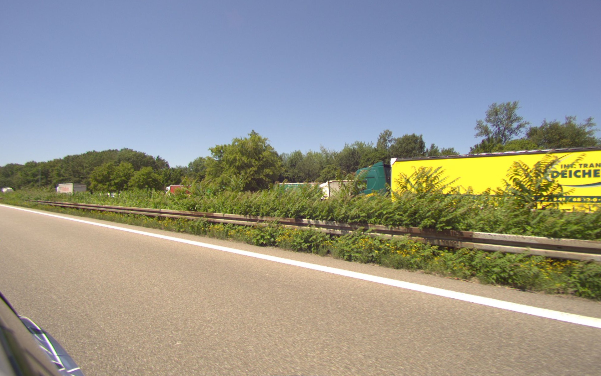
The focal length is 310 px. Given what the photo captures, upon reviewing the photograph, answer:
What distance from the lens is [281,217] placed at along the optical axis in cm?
896

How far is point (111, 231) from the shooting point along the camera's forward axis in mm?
11899

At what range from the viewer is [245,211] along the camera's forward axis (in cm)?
989

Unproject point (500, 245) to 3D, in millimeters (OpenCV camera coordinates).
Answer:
(3459, 970, 5294)

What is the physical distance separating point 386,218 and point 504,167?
12.4 meters

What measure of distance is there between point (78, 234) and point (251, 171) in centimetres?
3329

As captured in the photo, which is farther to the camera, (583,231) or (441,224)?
(441,224)

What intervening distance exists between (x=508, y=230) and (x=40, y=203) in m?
36.8

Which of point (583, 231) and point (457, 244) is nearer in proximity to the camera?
point (583, 231)

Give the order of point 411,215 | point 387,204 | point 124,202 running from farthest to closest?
1. point 124,202
2. point 387,204
3. point 411,215

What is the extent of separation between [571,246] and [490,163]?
42.5ft

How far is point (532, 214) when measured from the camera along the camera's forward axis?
17.9ft

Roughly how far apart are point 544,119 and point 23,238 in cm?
6216

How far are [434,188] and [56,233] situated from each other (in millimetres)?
12617

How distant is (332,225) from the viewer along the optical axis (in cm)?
762

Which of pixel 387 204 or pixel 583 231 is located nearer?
pixel 583 231

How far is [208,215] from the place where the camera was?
10868 millimetres

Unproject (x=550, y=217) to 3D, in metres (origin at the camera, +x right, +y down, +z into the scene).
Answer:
(4.46, 0.52, 5.46)

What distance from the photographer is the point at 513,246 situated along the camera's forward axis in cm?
518

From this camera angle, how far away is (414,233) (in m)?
6.28

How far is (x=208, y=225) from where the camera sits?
36.3 ft

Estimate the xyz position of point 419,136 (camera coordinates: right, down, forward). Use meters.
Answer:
(30.07, -12.00, 75.85)

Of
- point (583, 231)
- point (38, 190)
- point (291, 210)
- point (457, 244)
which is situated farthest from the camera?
point (38, 190)
